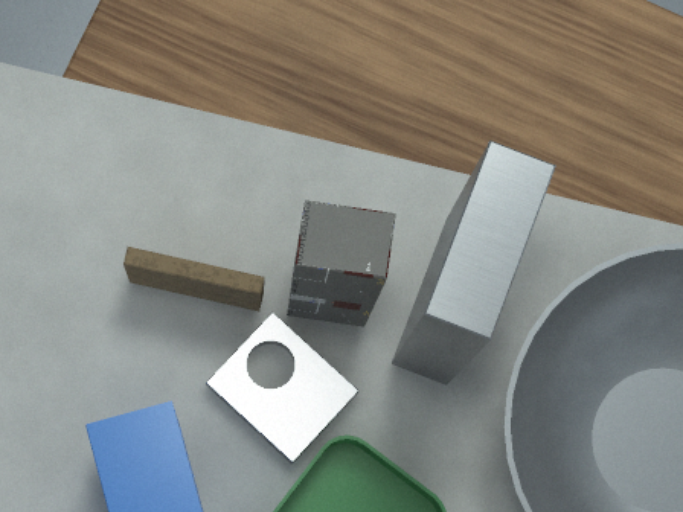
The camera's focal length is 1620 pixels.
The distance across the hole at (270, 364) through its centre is 2.5 centimeters.
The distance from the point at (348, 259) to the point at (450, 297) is 5.1 centimeters.
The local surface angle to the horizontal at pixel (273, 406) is 0 deg.
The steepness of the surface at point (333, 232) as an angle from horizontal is 0 deg.
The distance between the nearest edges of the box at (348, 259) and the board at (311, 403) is 0.5 centimeters.
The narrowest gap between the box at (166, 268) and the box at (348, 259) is 1.4 centimeters.
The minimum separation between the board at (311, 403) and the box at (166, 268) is 0.6 centimeters.
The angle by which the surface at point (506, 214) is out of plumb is 90 deg.
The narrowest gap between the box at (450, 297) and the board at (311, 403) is 2.3 centimeters.
